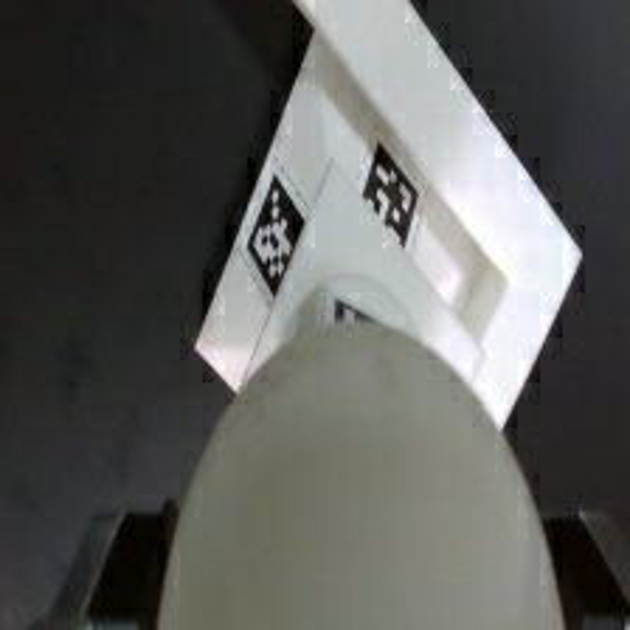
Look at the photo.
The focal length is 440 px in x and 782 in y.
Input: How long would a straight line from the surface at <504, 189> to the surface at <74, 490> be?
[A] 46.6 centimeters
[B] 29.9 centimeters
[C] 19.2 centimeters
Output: C
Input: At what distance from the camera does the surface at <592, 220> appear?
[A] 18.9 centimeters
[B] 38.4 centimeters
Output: A
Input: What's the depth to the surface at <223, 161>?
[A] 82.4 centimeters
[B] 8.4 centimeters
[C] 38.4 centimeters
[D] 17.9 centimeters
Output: D
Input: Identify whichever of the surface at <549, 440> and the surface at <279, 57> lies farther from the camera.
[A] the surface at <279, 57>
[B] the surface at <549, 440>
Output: B
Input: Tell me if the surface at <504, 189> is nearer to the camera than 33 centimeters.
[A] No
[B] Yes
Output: B
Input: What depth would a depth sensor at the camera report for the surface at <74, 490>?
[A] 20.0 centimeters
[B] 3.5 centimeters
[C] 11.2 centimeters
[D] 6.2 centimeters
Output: A
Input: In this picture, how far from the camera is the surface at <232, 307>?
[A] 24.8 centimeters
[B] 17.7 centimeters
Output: B
